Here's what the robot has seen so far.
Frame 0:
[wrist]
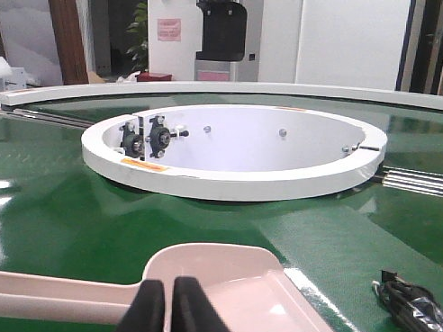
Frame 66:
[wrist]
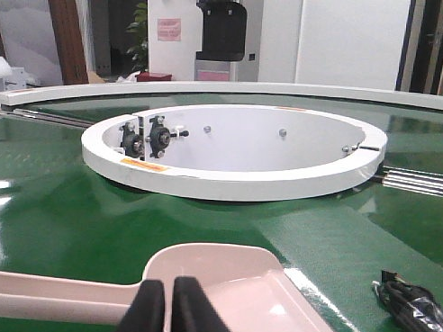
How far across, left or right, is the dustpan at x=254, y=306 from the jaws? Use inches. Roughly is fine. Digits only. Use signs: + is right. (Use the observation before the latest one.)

+3

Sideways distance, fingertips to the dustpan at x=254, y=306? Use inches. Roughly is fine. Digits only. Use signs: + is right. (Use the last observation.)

+3

